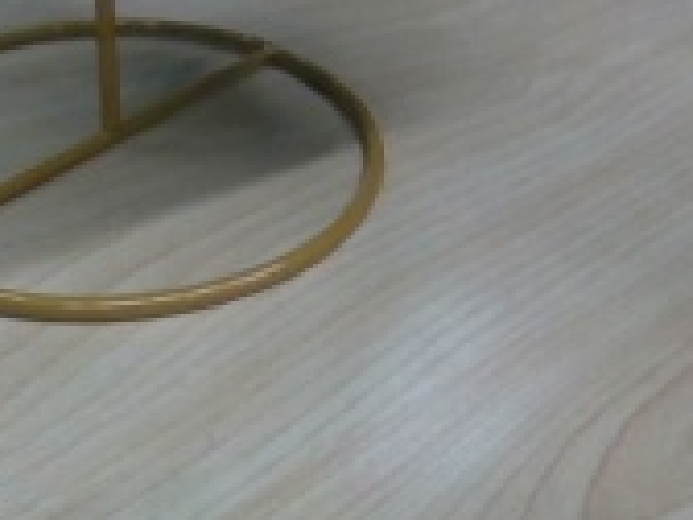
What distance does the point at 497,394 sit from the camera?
20.0 cm

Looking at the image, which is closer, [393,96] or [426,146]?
[426,146]

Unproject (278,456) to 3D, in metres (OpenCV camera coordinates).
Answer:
(-0.014, 0.040, 0.180)

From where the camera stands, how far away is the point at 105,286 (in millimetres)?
216

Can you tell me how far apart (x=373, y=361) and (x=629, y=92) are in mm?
177

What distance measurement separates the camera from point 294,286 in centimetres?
22.4

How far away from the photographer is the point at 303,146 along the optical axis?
0.28 metres

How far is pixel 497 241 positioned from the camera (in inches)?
9.69

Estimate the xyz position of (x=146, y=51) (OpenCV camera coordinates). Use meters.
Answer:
(-0.072, -0.074, 0.320)

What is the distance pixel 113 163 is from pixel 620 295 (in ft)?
0.48

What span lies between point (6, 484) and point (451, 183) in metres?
0.15

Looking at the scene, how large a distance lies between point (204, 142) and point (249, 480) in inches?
5.11

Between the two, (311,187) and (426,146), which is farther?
(426,146)

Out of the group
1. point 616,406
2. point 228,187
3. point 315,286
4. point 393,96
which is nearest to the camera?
point 616,406

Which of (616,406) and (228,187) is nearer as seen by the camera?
(616,406)

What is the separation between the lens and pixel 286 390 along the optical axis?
0.640 ft

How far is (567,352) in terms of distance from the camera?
0.21 metres

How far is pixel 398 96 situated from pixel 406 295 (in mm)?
106

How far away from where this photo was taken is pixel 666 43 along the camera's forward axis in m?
0.37

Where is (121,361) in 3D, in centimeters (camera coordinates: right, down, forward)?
(-5.0, 2.3, 19.8)

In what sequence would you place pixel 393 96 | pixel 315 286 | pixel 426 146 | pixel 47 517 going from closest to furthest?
pixel 47 517 < pixel 315 286 < pixel 426 146 < pixel 393 96

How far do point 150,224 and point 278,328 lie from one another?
52 millimetres

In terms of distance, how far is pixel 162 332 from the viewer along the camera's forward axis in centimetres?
20.7
